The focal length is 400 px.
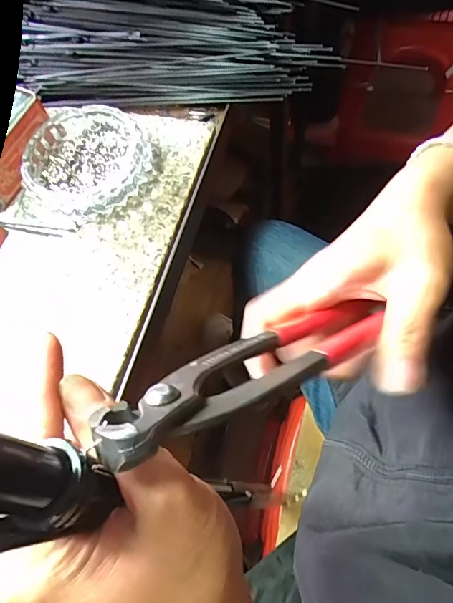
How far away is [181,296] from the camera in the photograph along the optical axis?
3.369 feet

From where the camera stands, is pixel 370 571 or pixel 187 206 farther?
pixel 187 206

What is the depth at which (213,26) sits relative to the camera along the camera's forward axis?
0.464 meters

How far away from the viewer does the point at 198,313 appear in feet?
3.424

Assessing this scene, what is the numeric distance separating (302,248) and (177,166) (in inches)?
7.55

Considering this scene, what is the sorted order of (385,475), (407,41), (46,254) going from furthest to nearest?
(407,41) > (46,254) > (385,475)

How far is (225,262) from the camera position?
120.1 cm

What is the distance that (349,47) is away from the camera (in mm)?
1018

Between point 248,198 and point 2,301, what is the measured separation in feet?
2.859

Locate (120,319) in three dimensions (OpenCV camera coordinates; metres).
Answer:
(-0.090, 0.016, 0.344)

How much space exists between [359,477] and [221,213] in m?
0.891

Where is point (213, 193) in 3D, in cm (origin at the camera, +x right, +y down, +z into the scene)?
(-3.6, -29.1, 108.9)

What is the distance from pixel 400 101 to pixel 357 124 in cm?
12.8

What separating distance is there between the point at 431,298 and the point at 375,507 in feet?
0.566

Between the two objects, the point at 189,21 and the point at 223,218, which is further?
the point at 223,218

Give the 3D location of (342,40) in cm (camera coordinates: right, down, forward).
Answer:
(28.9, -65.2, 100.8)

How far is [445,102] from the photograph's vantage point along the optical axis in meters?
1.092

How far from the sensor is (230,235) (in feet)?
3.819

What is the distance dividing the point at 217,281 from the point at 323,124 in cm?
56.5

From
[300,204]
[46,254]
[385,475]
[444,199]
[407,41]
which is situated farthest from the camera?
[300,204]

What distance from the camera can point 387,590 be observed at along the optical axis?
0.679ft

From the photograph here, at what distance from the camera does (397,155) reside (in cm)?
130.3

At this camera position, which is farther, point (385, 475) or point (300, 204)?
point (300, 204)
